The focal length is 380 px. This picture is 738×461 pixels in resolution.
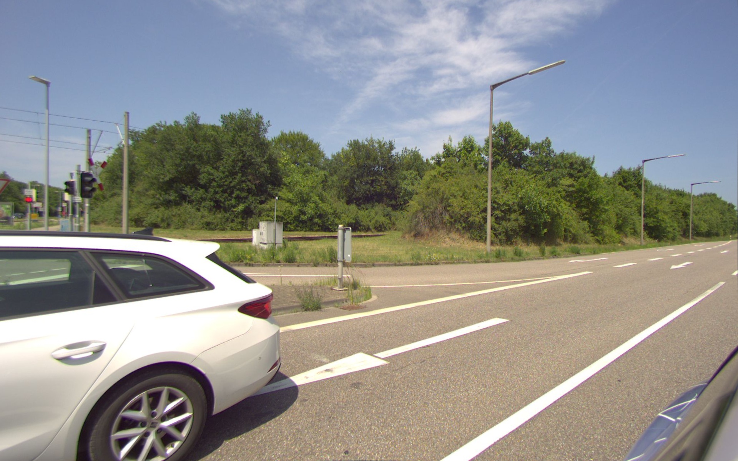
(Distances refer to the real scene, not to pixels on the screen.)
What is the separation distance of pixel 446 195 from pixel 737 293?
1842cm

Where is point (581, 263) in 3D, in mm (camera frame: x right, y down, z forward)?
(10009, 1641, 17546)

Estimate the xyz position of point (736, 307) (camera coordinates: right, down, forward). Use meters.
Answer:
(7.38, 1.55, 7.56)

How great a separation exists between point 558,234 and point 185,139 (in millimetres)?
39091

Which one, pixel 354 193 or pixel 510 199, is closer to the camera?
pixel 510 199

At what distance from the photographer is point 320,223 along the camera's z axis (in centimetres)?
4367

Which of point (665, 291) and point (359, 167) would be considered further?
point (359, 167)

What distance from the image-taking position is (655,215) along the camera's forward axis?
174 feet

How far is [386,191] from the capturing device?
5729 cm

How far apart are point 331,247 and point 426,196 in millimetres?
9374

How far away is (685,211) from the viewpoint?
6174 centimetres

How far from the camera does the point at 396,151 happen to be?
58.4 m

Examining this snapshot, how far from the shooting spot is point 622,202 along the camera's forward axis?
41.0m

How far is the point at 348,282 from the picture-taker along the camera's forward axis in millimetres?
9312

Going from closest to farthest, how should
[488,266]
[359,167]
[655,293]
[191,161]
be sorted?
[655,293] → [488,266] → [191,161] → [359,167]

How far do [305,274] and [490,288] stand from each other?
5.58 meters

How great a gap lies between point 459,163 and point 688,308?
2429 cm

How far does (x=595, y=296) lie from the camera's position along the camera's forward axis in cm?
858

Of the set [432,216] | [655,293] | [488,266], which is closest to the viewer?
[655,293]

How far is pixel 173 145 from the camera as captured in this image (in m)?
43.1

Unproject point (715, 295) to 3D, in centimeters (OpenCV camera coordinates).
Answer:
(821, 156, 892)

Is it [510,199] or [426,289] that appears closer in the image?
[426,289]

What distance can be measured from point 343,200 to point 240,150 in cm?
1391
